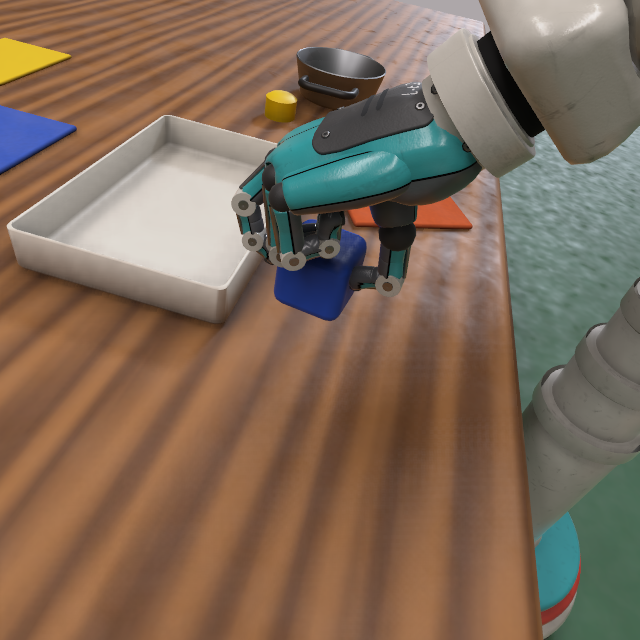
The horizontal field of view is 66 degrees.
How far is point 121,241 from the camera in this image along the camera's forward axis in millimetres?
395

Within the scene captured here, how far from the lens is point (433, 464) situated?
294 millimetres

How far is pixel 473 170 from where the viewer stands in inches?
5.94

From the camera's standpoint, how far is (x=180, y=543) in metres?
0.237

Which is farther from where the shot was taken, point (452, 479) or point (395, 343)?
point (395, 343)

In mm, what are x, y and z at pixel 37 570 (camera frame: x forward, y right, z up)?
(219, -126, -111)

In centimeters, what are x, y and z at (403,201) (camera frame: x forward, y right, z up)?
(15.9, 2.7, 3.8)

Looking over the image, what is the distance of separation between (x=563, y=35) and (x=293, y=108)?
0.564 m

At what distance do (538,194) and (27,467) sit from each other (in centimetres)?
273.0

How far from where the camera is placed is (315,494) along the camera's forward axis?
0.268 m

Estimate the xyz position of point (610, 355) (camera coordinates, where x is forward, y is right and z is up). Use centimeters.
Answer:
(63.7, 37.6, -4.6)

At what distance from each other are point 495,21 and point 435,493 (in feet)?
0.768

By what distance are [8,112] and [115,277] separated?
31.9 cm

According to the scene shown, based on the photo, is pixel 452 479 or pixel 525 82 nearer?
pixel 525 82

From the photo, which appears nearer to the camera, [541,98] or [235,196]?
[541,98]

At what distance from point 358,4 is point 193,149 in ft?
3.375

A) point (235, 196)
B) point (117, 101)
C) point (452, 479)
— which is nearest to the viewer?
point (235, 196)

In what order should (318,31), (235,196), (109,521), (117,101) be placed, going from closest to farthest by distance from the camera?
(235,196) → (109,521) → (117,101) → (318,31)

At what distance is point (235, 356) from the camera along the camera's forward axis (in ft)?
1.083

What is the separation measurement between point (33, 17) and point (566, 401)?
0.998 metres

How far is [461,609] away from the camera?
23.7cm

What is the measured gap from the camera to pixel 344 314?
0.380 meters

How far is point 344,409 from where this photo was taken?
1.027ft
